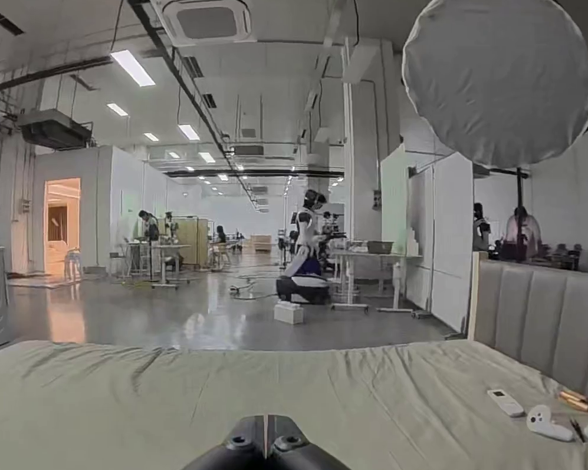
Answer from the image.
Operator: Give the depth of the spot at x=411, y=433 relative to the camera. No need to be exact. Reply in plain English.
Robot: The camera is separated from the spot at x=411, y=433 by 0.6 m.
Operator: Which of the spot at x=368, y=132 and the spot at x=176, y=29 is the camera farther from? Reply in plain English.
Robot: Ranking the spot at x=368, y=132 and the spot at x=176, y=29 by depth, the farther comes out as the spot at x=368, y=132.
Operator: Is the spot at x=109, y=258 nearer to the point the photo was taken from than the spot at x=13, y=451?
Robot: no
Operator: Could you estimate how far the spot at x=398, y=333 is from the camera? No need to be exact. Reply in plain English.
Robot: The spot at x=398, y=333 appears at a camera distance of 3.1 m.
Operator: What depth would a depth sensor at the camera report for the spot at x=62, y=151? No need to be exact. Reply in plain English.
Robot: Looking through the camera, the spot at x=62, y=151 is about 6.5 m away.
